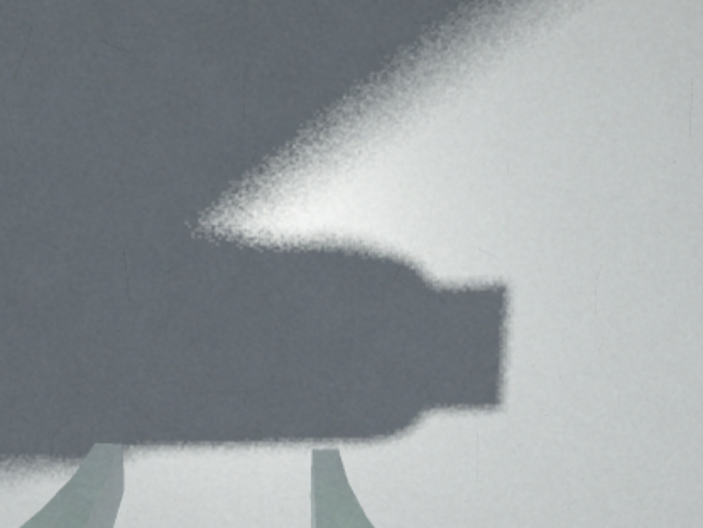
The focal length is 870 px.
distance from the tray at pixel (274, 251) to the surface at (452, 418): 4.9 cm
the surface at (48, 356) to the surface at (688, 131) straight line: 12.8 cm
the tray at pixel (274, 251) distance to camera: 16.1 cm
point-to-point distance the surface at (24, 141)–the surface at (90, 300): 3.1 cm
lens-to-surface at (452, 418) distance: 17.4 cm
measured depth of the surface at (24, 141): 15.0 cm
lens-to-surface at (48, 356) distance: 15.8 cm
